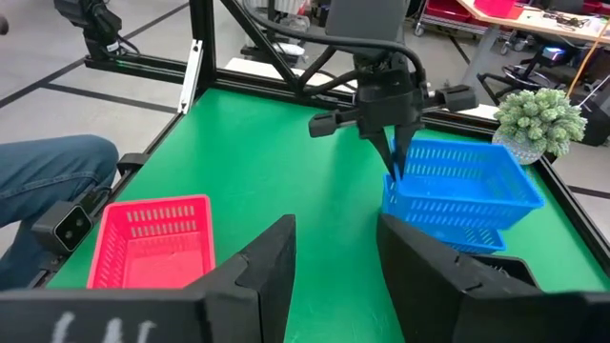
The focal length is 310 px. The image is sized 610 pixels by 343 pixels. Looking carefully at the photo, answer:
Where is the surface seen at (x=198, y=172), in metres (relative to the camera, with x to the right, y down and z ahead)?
(-0.169, -0.003, 0.484)

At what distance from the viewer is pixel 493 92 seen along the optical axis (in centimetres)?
285.1

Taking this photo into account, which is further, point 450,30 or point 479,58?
point 450,30

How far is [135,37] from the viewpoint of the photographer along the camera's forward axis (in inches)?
116.84

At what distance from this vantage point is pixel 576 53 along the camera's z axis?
2938 mm

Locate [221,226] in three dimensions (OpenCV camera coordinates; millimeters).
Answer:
(-114, 69, 416)

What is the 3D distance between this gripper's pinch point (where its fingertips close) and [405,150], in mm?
272

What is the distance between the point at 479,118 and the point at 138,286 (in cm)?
74.0

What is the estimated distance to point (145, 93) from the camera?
2.26 meters

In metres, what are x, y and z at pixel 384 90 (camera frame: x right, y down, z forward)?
(0.078, -0.085, 0.308)

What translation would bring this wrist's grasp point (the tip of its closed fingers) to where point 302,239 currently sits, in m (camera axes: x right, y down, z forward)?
(-0.016, 0.069, 0.309)

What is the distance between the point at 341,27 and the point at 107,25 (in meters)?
0.62

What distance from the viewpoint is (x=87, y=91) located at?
7.181 ft

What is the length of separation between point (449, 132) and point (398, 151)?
15.14 inches

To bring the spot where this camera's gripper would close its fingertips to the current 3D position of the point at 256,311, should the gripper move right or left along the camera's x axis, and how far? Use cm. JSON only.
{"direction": "left", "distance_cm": 1.9}

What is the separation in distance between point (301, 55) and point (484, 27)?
8.880 feet

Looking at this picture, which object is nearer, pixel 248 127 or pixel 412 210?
pixel 412 210

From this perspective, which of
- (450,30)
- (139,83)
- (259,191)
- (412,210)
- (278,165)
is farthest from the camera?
(450,30)

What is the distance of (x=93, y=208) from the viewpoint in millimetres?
393

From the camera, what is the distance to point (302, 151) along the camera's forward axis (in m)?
0.56

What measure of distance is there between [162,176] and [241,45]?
2679 mm

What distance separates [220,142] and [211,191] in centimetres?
12.3

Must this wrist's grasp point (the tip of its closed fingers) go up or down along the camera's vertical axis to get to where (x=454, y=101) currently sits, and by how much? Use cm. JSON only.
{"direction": "up", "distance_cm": 9.3}

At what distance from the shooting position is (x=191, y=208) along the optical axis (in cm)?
37.5

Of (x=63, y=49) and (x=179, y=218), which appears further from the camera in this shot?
(x=63, y=49)

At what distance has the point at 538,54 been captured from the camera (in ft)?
9.58

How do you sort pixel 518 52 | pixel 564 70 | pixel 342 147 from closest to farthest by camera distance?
pixel 342 147 → pixel 564 70 → pixel 518 52
